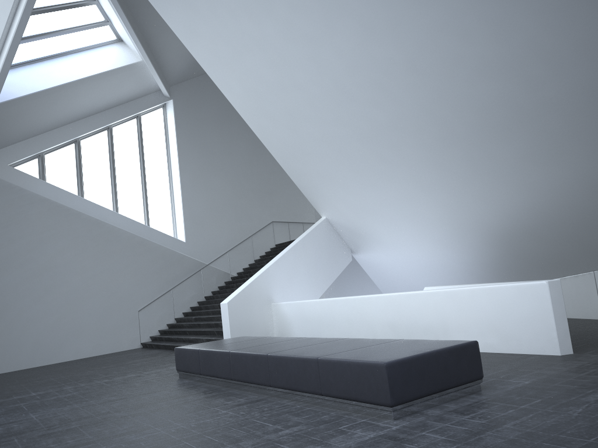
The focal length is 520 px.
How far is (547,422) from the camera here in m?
4.51

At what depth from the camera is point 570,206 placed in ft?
32.3

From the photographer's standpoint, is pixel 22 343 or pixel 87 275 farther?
pixel 87 275

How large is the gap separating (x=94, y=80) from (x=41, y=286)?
669 centimetres

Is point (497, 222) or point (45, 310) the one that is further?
point (45, 310)

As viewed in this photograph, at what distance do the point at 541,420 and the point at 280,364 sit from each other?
3.23 metres

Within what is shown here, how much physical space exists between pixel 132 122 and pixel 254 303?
10332mm

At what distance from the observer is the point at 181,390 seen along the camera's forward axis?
8.30 meters

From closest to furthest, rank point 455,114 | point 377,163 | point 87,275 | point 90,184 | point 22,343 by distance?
point 455,114 < point 377,163 < point 22,343 < point 87,275 < point 90,184

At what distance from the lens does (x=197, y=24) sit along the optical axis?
12.0m

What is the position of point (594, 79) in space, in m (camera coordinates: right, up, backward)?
(4.12, 2.03, -7.23)

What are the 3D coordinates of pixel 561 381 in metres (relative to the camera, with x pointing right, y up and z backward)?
(3.02, -1.81, -5.95)

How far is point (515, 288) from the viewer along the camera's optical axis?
319 inches

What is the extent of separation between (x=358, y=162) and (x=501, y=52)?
570 cm

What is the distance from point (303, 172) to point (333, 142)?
2.79 meters

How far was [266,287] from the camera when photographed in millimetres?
14123

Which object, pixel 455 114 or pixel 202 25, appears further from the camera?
pixel 202 25

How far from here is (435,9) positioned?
25.5ft

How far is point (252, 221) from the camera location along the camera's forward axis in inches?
920

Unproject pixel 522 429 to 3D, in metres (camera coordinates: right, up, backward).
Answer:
(1.89, -1.74, -4.39)

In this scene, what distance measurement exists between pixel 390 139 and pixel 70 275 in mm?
11228

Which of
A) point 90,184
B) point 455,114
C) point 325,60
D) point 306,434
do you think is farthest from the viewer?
point 90,184

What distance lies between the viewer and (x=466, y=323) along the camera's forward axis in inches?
349
